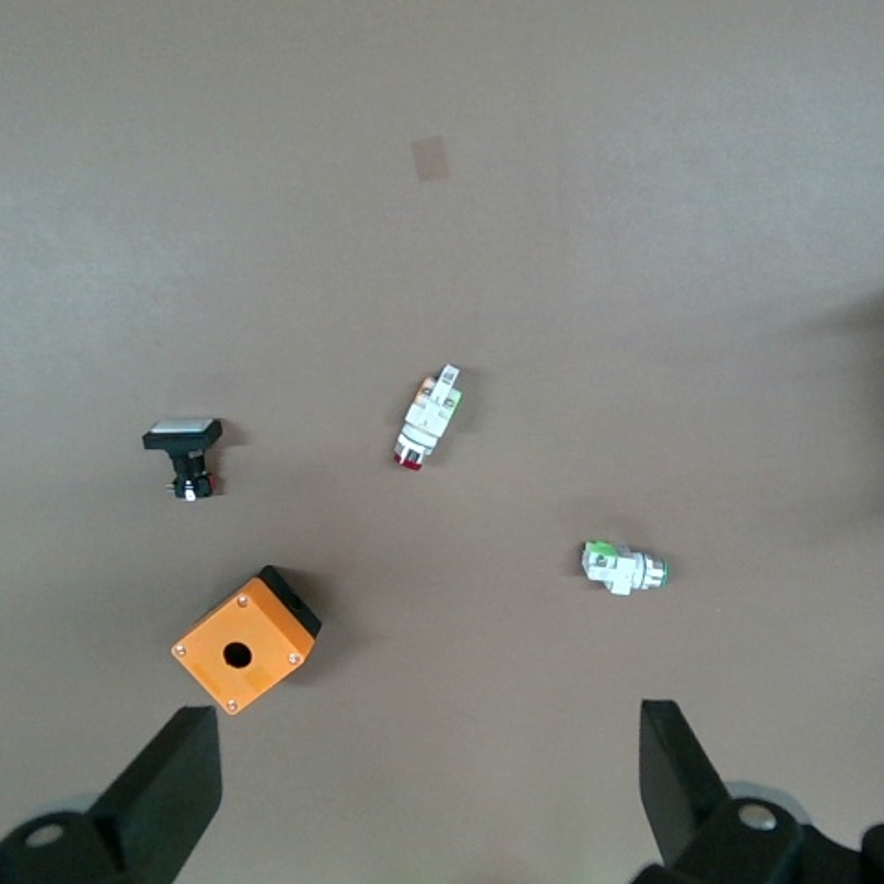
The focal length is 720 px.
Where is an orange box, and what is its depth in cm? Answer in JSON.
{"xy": [245, 638], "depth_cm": 53.0}
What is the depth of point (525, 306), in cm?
54.7
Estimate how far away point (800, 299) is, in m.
0.544
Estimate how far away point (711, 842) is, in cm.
10.0
